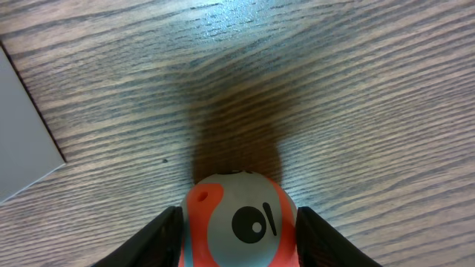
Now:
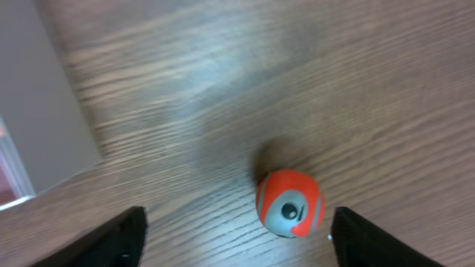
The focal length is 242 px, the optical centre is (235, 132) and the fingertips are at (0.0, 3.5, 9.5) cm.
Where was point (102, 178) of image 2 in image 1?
[66, 192]
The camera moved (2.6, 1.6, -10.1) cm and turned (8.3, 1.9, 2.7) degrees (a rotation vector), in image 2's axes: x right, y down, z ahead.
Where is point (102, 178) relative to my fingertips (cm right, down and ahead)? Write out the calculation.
In image 1: (66, 192)
Lens distortion: small
Without the rotation = (66, 192) rotated by (-8.3, -1.9, -2.7) degrees = (49, 242)
Disparity in y = 242 - 178 = 64 px
Pixels from centre = 242 - 132 = 110 px
Depth = (focal length * move down - pixels from centre * move ahead) / disparity = (242 * 1.6 - 110 * (-10.1)) / 64 = (387.2 - (-1111)) / 64 = 1498.2 / 64 = 23.4 cm
Right of the camera = (x - centre x) * depth / focal length = (102 - 235) * 23.4 / 242 = -12.9 cm
Down from the camera = (y - centre y) * depth / focal length = (178 - 132) * 23.4 / 242 = 4.4 cm
From the fingertips = (right, down, depth) - fingertips = (-12.9, 4.4, 23.4) - (0.0, 3.5, 9.5) = (-12.9, 0.9, 13.9) cm
If I closed now, would that point be between the fingertips? no
